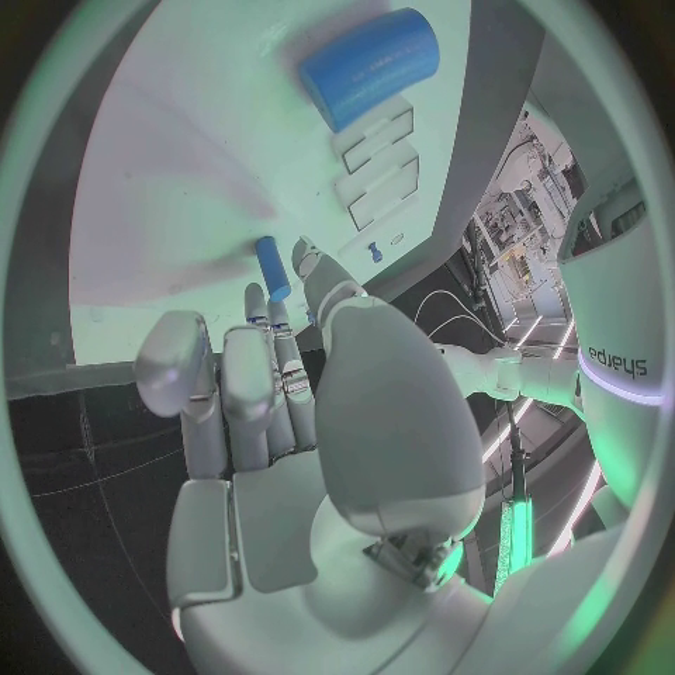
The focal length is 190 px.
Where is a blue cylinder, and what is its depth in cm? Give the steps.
Location: (267, 253)
Edge pixels: (262, 237), (282, 299)
Span in pixels = √((282 - 262)² + (299 - 237)²) = 65 px
Real span ≈ 4.3 cm
Distance from the camera = focal length · real span / span in pixels = 190 · 4.3 / 65 = 12.6 cm
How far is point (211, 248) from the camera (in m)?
0.120
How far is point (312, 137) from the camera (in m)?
0.090
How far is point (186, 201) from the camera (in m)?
0.081
